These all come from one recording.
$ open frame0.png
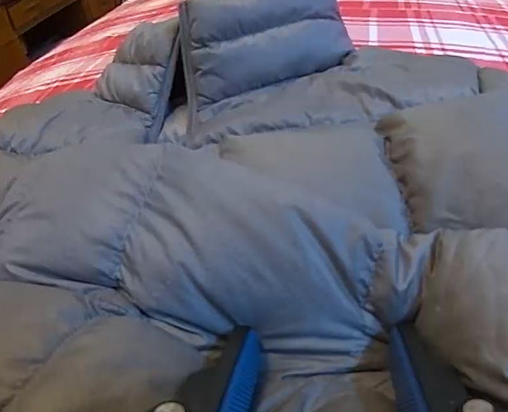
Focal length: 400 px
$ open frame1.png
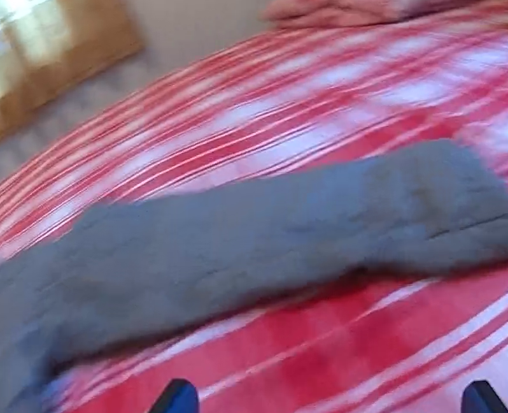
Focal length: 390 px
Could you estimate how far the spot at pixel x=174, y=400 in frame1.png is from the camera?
9.4 centimeters.

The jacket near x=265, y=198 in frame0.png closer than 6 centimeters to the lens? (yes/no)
No.

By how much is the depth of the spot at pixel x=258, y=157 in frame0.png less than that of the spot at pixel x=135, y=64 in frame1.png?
189.4 centimeters.

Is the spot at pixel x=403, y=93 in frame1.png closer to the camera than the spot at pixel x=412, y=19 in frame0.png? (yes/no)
No.

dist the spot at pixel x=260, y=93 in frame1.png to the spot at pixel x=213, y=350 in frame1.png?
49.5 centimeters.

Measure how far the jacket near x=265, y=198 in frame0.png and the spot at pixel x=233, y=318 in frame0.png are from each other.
3.8 centimeters.

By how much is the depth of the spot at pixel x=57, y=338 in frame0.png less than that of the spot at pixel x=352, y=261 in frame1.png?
11.7 centimeters.

